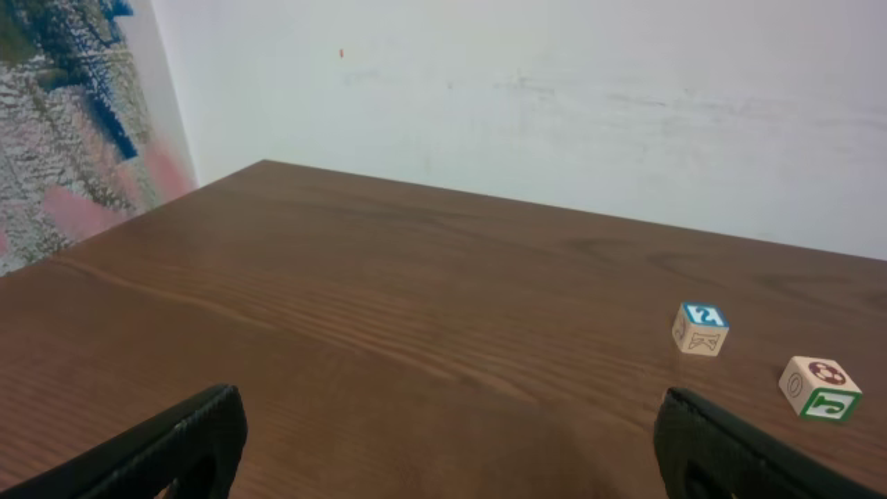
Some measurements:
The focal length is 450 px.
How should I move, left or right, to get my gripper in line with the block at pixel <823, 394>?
right
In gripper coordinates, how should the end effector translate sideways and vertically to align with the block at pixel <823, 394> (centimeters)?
right 25.5, then down 14.7
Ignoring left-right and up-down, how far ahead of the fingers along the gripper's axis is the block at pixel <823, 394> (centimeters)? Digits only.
15.7
